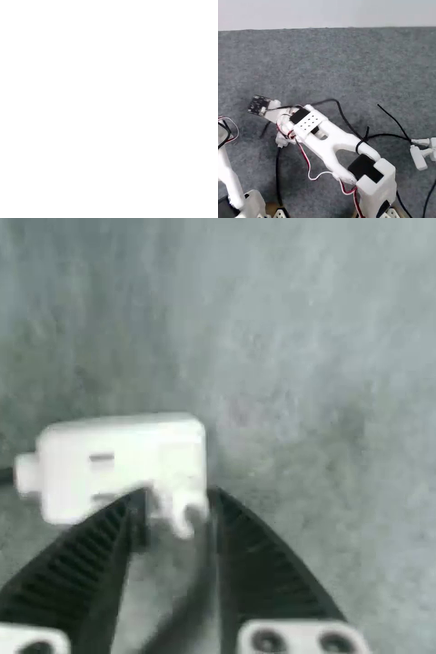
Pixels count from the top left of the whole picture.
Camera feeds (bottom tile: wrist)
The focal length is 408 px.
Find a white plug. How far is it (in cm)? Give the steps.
Position in the image: (119, 458)
Edges: (13, 475), (206, 475)
Apparent size = 206 − 13 = 193 px
Physical size ≈ 6.2 cm
Distance = focal length × physical size ÷ apparent size = 408 × 6.2 ÷ 193 = 13.1 cm
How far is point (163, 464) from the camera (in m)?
0.127
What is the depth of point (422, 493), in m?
0.167
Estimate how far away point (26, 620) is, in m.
0.080
